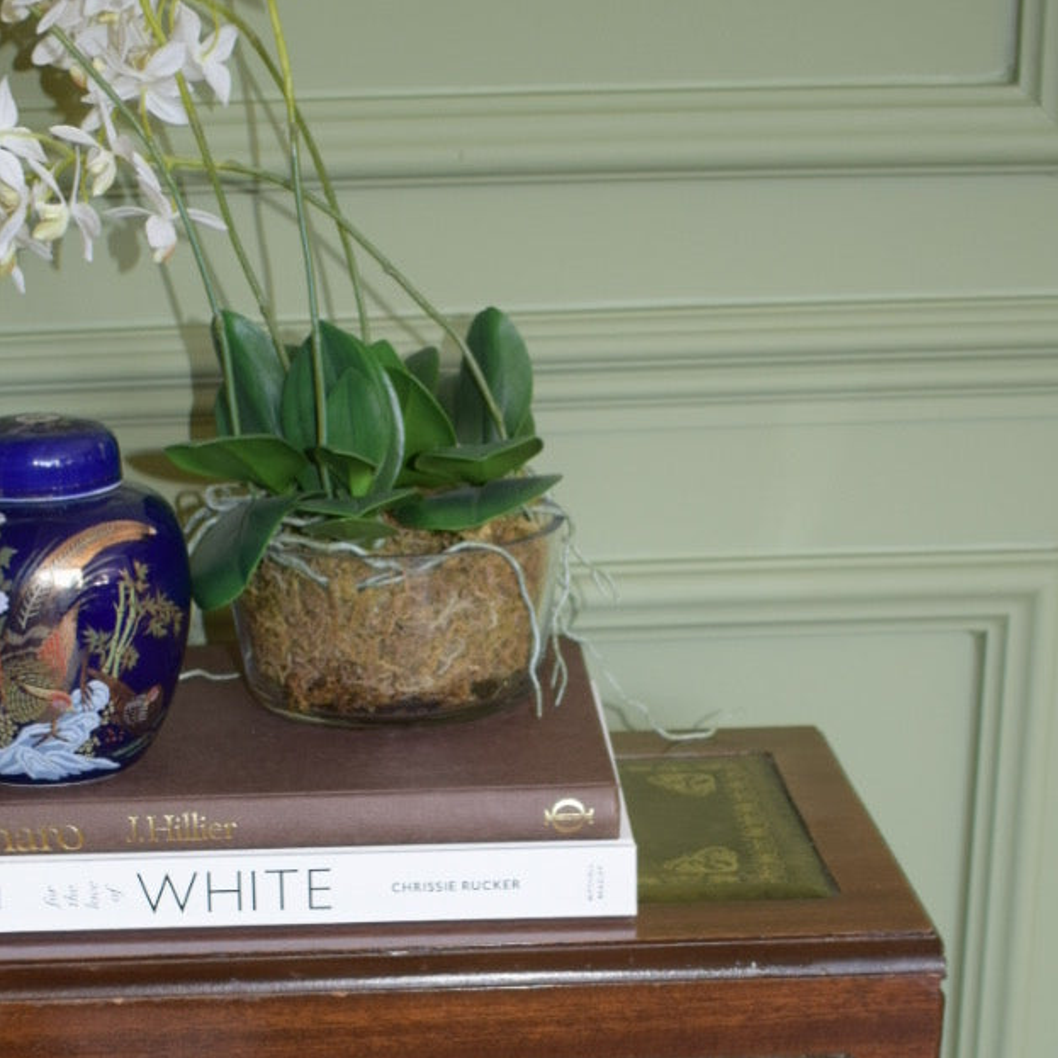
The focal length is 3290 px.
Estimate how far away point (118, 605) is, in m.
1.287
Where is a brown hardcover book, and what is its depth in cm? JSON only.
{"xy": [265, 782], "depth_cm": 130.4}
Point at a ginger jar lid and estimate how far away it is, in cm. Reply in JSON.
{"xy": [34, 459], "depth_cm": 128.6}
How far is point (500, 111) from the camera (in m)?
1.466
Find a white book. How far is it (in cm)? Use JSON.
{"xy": [231, 892], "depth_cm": 128.6}
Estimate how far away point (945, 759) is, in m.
1.614
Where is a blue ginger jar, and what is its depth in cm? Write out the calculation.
Position in the image: (43, 603)
Edge pixels: (22, 418), (56, 778)
Size in the image = √((56 - 22)² + (778 - 418)²) = 362 px
True size ≈ 14.2 cm
Distance from the camera = focal length × true size / size in the image = 3290 × 14.2 / 362 = 129.1 cm
